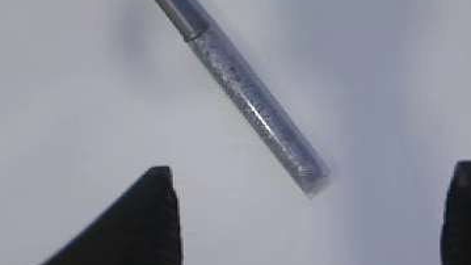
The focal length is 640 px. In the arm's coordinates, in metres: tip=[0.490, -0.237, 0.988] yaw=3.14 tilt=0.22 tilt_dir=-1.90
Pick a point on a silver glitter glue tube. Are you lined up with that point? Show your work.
Silver glitter glue tube: pixel (197, 26)
Where the gripper would land: (271, 14)
Gap right in the picture ≈ -0.035 m
Gap up in the picture ≈ -0.004 m
Picture right, in the arm's axes = (cos(yaw), sin(yaw)) = (cos(3.14), sin(3.14)) = (-1.000, 0.002)
Picture up, in the arm's axes = (-sin(yaw), cos(yaw)) = (-0.002, -1.000)
Move = gap right * picture right + gap up * picture up = -0.035 * (-1.000, 0.002) + (-0.004) * (-0.002, -1.000) = (0.035, 0.004) m
Target = tip + move = (0.490, -0.237) + (0.035, 0.004) = (0.525, -0.233) m
Distance to move = sqrt(0.035^2 + 0.004^2) = 0.035 m
Lined up (within 0.02 m)? 0.035 >= 0.02, so no
